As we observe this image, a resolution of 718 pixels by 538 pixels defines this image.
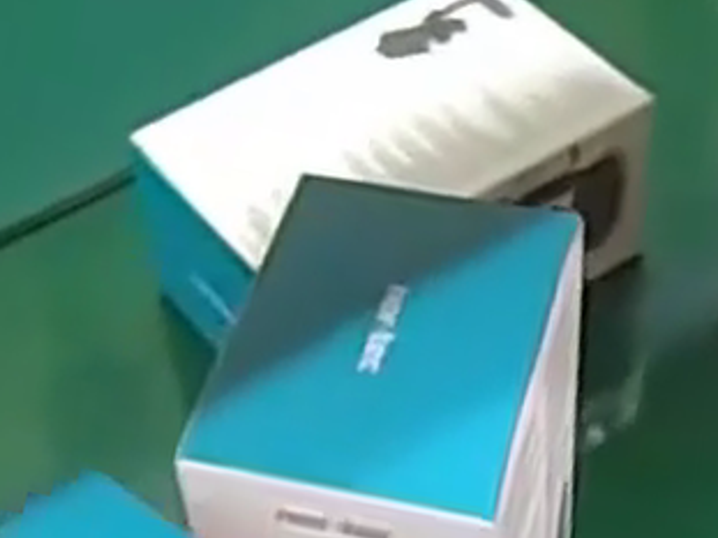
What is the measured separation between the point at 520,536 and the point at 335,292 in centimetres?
11.3

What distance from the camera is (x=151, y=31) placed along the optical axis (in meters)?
1.237

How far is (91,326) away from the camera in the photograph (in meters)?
1.061

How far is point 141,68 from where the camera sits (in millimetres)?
1240

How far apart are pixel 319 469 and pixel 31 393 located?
0.498m

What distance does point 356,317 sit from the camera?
0.633m

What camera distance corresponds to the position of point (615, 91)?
2.931ft

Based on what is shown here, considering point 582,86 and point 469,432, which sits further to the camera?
point 582,86

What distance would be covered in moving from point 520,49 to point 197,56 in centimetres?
39.6

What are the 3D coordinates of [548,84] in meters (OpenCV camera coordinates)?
(0.099, -0.097, 0.894)

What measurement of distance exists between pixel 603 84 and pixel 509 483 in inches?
13.82

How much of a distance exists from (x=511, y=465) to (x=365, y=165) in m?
0.305

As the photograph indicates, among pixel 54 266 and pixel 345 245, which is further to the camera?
pixel 54 266

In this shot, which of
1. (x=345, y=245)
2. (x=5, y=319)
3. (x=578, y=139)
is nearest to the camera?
(x=345, y=245)

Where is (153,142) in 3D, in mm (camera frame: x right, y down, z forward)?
(-107, -66, 887)

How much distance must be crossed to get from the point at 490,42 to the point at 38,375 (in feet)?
1.163

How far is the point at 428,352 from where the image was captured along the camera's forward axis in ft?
2.040

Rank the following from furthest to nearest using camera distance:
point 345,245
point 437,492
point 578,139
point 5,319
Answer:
point 5,319, point 578,139, point 345,245, point 437,492

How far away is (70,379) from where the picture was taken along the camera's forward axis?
3.483 ft

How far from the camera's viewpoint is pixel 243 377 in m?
0.608

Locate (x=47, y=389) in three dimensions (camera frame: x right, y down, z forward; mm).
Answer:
(-193, 74, 1058)

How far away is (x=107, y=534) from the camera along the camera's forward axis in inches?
22.46

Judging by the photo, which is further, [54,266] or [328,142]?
[54,266]
